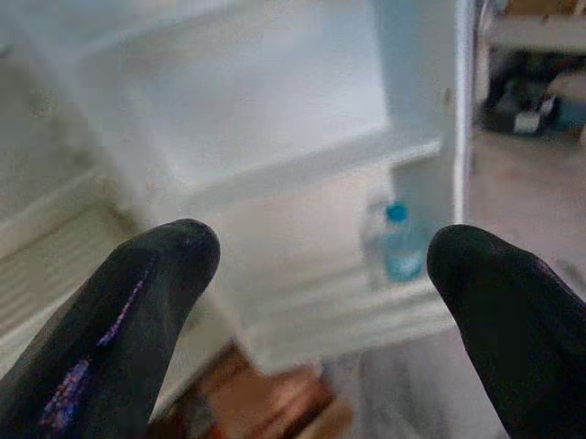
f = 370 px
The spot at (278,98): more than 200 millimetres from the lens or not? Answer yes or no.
yes

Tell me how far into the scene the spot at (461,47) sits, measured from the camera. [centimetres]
34.3 centimetres

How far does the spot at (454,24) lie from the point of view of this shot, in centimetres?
33.5 centimetres

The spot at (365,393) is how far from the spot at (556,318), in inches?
34.0 inches

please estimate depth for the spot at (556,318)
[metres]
0.062 metres

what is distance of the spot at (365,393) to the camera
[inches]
32.8 inches

